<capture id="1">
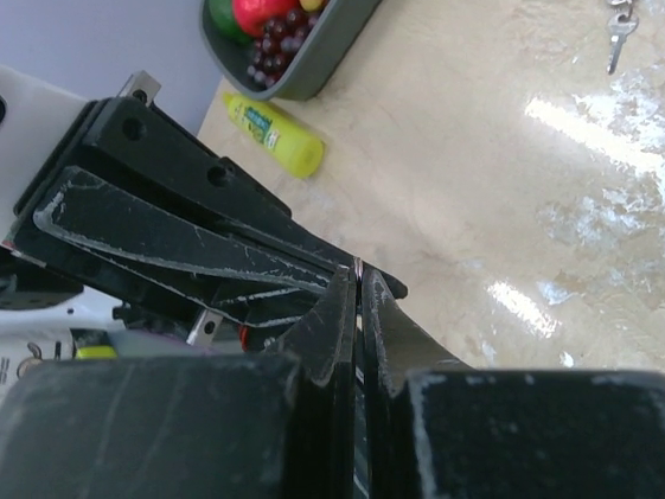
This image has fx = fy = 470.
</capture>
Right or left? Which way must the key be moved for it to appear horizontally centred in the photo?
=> left
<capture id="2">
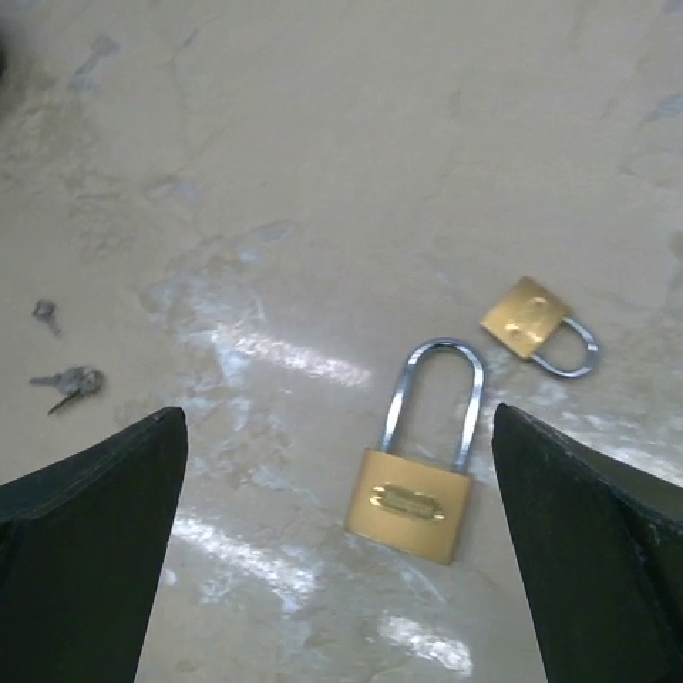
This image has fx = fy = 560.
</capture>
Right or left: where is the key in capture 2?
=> left
